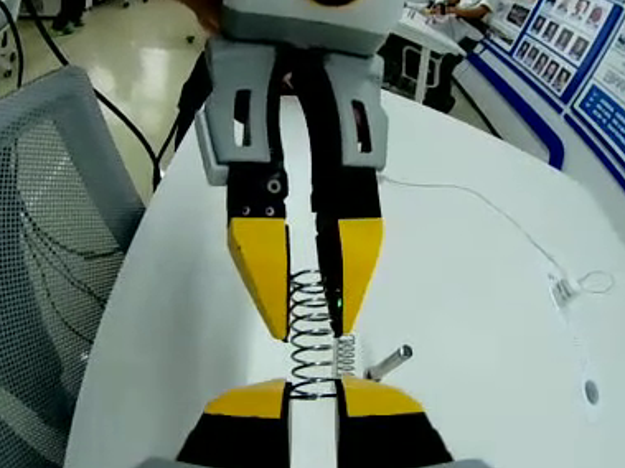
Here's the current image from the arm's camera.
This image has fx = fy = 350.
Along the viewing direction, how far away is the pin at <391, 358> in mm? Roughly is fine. ~254 millimeters
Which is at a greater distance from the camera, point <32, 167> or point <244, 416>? point <32, 167>
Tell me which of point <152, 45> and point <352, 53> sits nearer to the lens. point <352, 53>
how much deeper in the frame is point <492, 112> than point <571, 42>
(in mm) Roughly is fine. ~1168 millimeters
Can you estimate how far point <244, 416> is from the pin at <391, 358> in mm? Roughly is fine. ~198 millimeters
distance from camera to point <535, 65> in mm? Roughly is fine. ~2582 millimeters
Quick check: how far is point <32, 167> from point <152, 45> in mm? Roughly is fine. ~2711 millimeters
